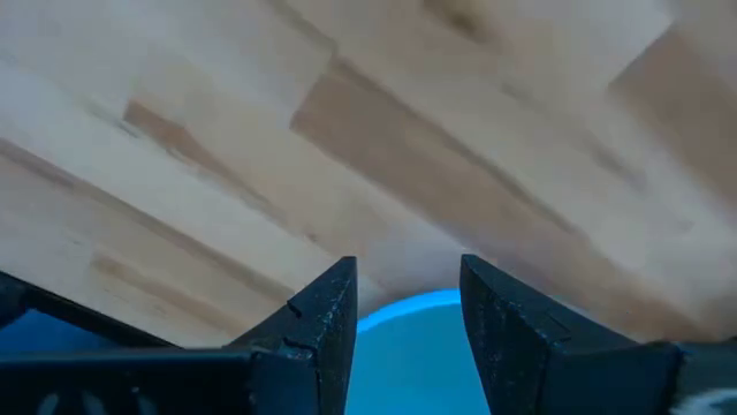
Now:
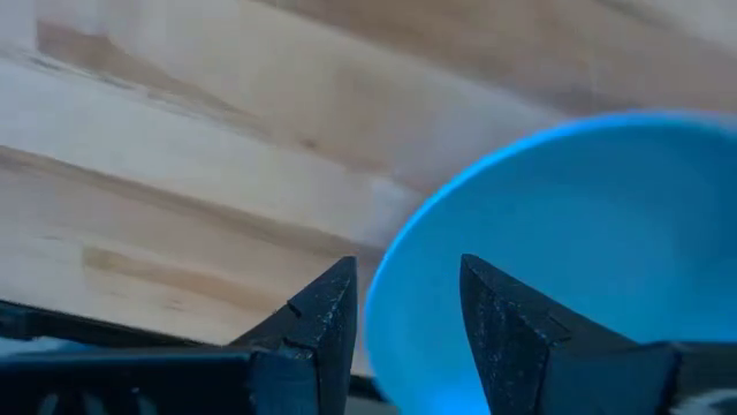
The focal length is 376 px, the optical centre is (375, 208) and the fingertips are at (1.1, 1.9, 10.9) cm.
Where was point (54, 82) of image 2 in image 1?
[129, 144]
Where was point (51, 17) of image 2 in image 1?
[141, 100]
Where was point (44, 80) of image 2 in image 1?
[119, 138]
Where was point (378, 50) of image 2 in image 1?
[381, 192]
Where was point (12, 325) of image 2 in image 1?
[4, 294]
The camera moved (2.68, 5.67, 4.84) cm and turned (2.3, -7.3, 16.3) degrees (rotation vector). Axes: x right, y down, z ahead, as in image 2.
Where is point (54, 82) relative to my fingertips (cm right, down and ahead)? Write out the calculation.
Same point in image 1: (129, 144)
Lens distortion: small
With the camera's turn undone = (129, 144) rotated by (-2.3, 7.3, -16.3) degrees = (187, 223)
Shift in y = 223 − 82 = 141 px
Pixels from centre = 223 − 208 = 15 px
Depth = (focal length × move down − pixels from centre × move ahead) / shift = (376 × 5.67 − 15 × 4.84) / 141 = (2131.92 − 72.6) / 141 = 2059.32 / 141 = 14.6 cm
Right of the camera ≈ -12.7 cm
Down from the camera ≈ -5.0 cm
Offset = (right, down, depth) − fingertips = (-12.7, -5.0, 14.6) − (1.1, 1.9, 10.9) = (-13.8, -6.9, 3.7) cm
Would the fingertips close on that exact spot? no
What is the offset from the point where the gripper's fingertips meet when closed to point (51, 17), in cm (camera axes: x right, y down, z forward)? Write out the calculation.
Same point in image 1: (141, 100)
Lens distortion: small
With the camera's turn undone = (141, 100) rotated by (-2.3, 7.3, -16.3) degrees = (187, 181)
Shift in y = 181 − 17 = 164 px
Pixels from centre = 181 − 208 = -27 px
Depth = (focal length × move down − pixels from centre × move ahead) / shift = (376 × 5.67 − (-27) × 4.84) / 164 = (2131.92 − (-130.68)) / 164 = 2262.6 / 164 = 13.8 cm
Right of the camera ≈ -12.1 cm
Down from the camera ≈ -7.1 cm
Offset = (right, down, depth) − fingertips = (-12.1, -7.1, 13.8) − (1.1, 1.9, 10.9) = (-13.2, -9.0, 2.9) cm
Would the fingertips close on that exact spot? no
